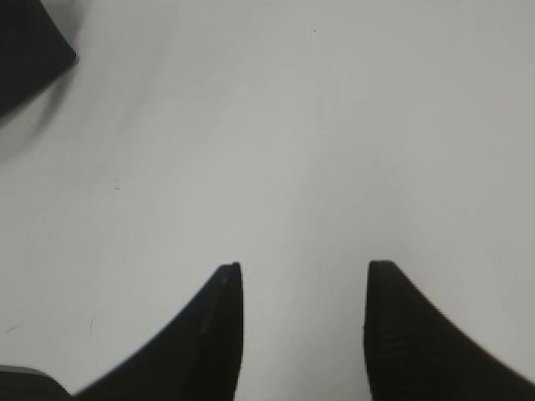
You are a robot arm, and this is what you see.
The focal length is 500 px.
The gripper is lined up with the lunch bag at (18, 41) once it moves 226 millimeters left and 17 millimeters up.
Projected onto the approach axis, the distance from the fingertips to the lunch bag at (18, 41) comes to 329 millimeters.
